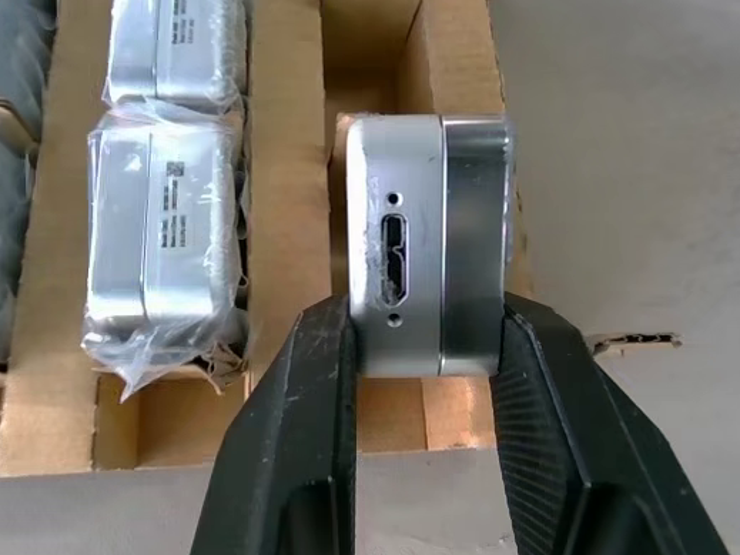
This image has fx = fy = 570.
Given the cardboard partition at (455, 26) and the point at (438, 335), the farther one from the lens is the cardboard partition at (455, 26).
Seen from the camera, the point at (717, 161) lies at a depth of 18.6 cm.
Relative to the camera, the point at (618, 64) sits at a depth of 19.3 cm.
Comparing the point at (248, 37) and the point at (518, 19), the more distant object is the point at (518, 19).
The distance between the lens and the point at (719, 317) is 16.7 cm.
The point at (204, 49) appears at a camera distance of 11.2 cm.
The point at (248, 37) and the cardboard partition at (455, 26) sit about 5.1 cm from each other.
Straight-line distance, the point at (717, 161) to the point at (618, 64): 4.7 cm.
